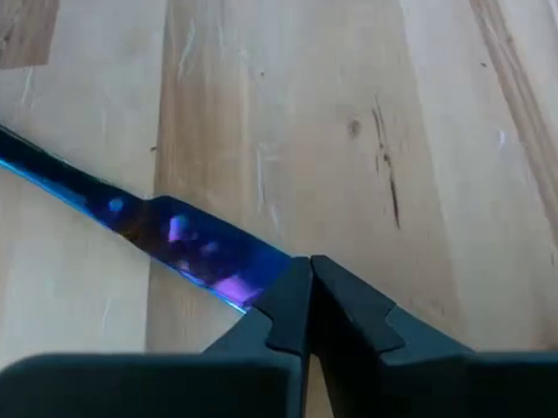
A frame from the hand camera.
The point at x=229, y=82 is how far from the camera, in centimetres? ~13.4 cm.
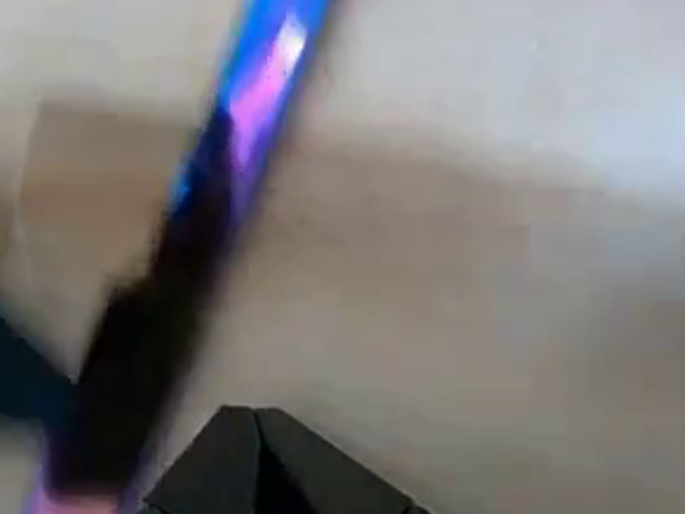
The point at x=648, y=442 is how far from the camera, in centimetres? ~8.8 cm.
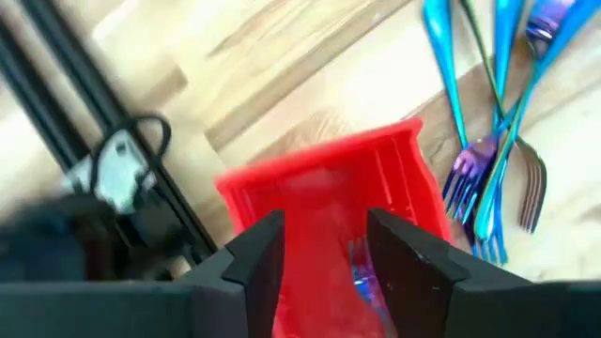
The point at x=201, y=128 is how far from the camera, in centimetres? ~27.0 cm.
